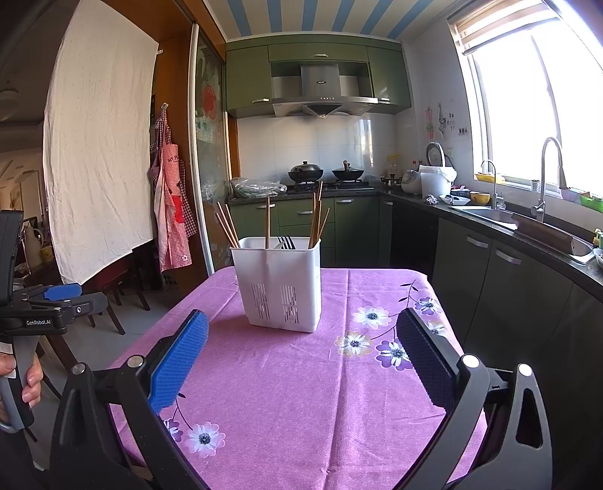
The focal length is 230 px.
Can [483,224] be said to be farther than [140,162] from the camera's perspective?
No

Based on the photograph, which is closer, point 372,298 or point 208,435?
point 208,435

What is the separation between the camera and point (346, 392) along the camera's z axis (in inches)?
10.19

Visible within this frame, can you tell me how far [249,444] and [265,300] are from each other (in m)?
0.239

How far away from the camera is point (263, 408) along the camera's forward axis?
0.244 m

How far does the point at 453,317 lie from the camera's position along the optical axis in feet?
3.040

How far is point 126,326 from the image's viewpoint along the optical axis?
145.3 centimetres

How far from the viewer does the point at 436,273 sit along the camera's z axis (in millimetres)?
1092

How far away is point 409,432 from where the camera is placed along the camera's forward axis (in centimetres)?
18.1

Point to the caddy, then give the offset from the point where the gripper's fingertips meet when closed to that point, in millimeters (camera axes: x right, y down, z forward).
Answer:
(279, 286), offset (-34, 23, 238)

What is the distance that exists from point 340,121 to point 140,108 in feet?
6.274

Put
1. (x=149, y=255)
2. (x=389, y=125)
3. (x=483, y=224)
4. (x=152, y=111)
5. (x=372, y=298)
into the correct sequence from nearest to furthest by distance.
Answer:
1. (x=372, y=298)
2. (x=483, y=224)
3. (x=152, y=111)
4. (x=149, y=255)
5. (x=389, y=125)

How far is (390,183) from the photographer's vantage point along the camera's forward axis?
203.7cm

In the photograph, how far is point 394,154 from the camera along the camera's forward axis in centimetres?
226.5

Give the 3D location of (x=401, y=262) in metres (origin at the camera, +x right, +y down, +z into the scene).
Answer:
(0.734, 0.096, 1.553)

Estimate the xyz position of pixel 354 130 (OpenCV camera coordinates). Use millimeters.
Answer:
(584, -1253, 2203)

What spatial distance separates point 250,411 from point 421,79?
98.97 inches

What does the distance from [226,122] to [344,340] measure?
6.886ft
